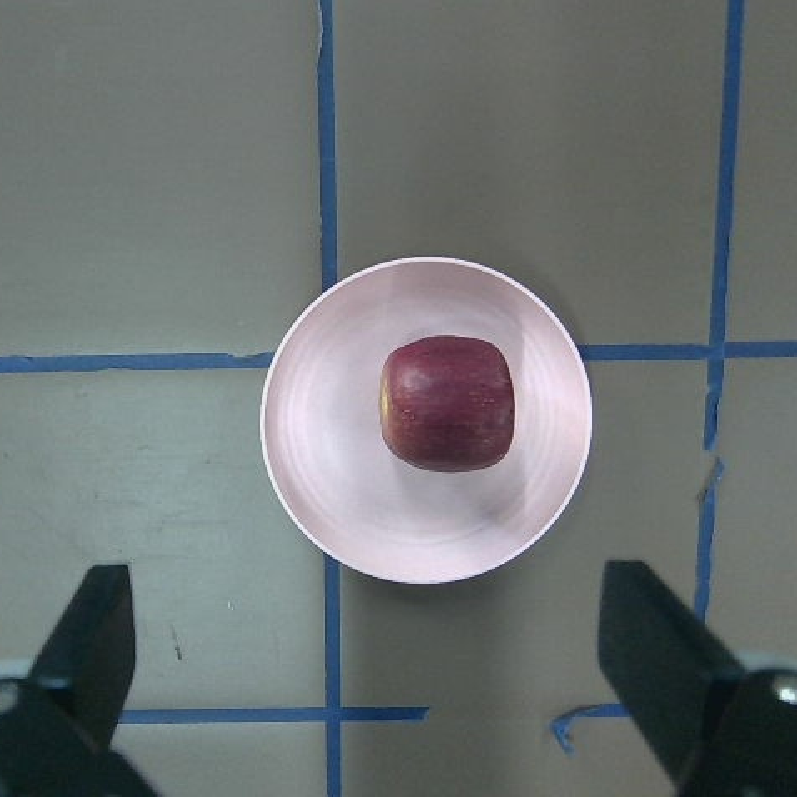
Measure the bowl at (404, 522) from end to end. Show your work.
Physical span ≈ 19.7 cm
Edges: (260, 420), (591, 420)
Span in pixels = 591 − 260 = 331 px
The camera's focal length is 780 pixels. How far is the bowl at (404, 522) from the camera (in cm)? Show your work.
Depth = focal length × physical span ÷ span in pixels = 780 × 19.7 ÷ 331 = 46.4 cm
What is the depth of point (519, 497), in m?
0.488
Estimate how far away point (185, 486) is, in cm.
50.1
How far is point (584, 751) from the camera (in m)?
0.522
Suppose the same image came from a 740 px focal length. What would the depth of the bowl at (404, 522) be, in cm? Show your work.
Depth = focal length × physical span ÷ span in pixels = 740 × 19.7 ÷ 331 = 44.0 cm
